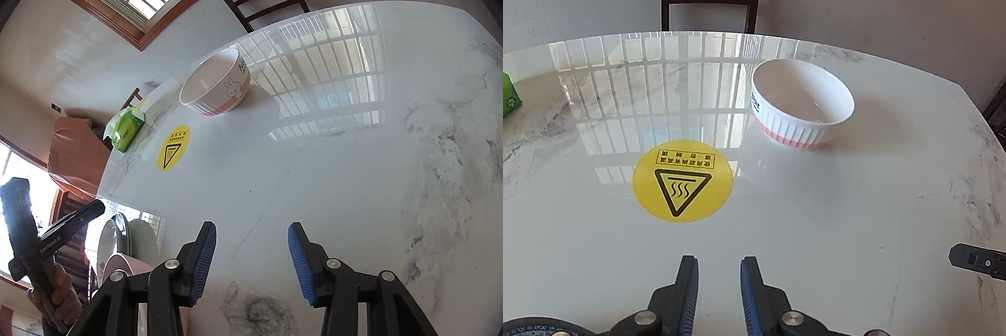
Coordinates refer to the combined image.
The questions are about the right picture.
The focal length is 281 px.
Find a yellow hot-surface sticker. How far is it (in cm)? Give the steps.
Position in the image: (683, 181)
Opposite edges: (637, 200), (728, 161)
Apparent span = sqrt((728 - 637)^2 + (200 - 161)^2) = 99 px
Physical span ≈ 9.9 cm
Depth = focal length * physical span / apparent span = 281 * 9.9 / 99 = 28.1 cm
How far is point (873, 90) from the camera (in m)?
0.393
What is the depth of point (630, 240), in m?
0.231
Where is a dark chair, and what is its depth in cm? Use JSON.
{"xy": [711, 0], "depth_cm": 82.4}
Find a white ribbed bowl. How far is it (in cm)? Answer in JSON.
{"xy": [803, 104], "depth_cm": 32.4}
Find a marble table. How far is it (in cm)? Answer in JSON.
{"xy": [540, 239], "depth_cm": 22.2}
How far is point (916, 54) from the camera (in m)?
1.020
